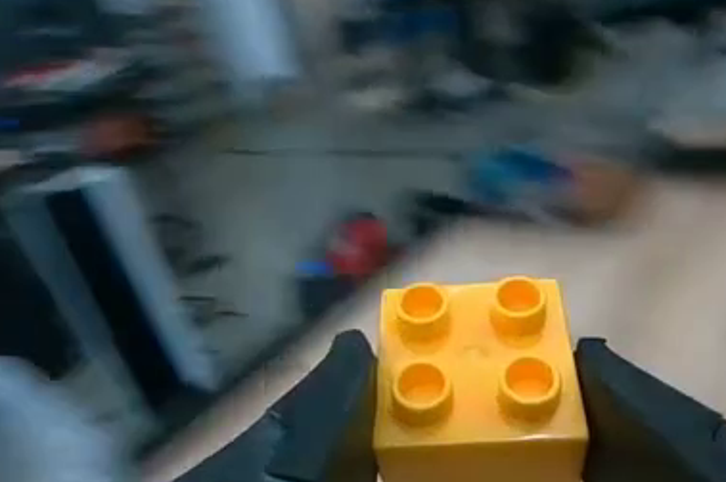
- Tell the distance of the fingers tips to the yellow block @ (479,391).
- 0.014 meters
